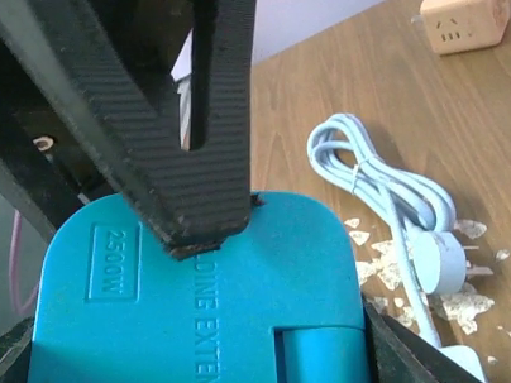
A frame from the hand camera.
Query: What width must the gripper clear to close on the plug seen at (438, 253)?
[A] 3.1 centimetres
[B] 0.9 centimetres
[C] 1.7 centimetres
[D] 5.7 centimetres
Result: [A] 3.1 centimetres
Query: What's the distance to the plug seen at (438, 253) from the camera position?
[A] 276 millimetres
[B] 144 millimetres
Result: [A] 276 millimetres
